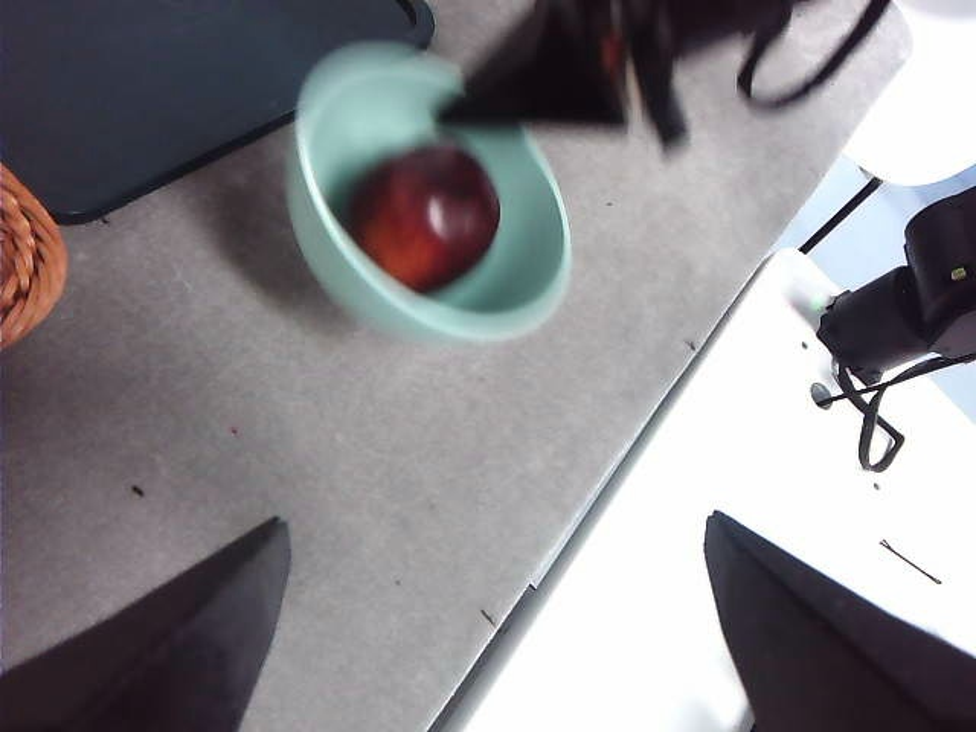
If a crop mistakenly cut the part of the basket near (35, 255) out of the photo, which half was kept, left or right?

right

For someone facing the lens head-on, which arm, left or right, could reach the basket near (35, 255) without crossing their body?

right

